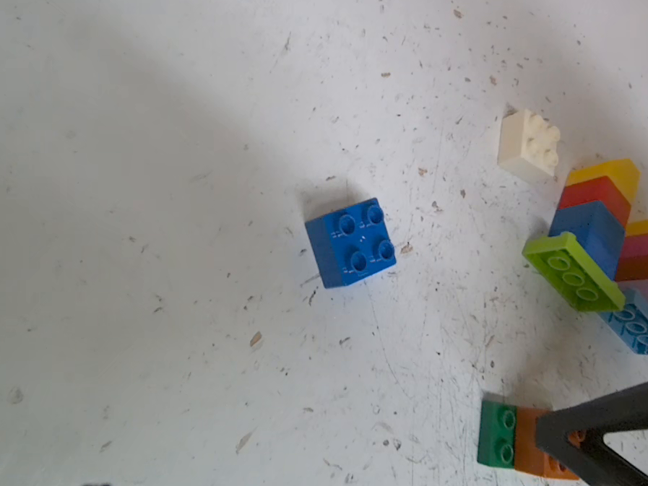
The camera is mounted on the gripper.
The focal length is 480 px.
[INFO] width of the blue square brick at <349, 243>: 36 mm.
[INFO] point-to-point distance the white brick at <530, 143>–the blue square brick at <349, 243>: 144 mm.
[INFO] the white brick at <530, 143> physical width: 38 mm.
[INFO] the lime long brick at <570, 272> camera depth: 299 mm.
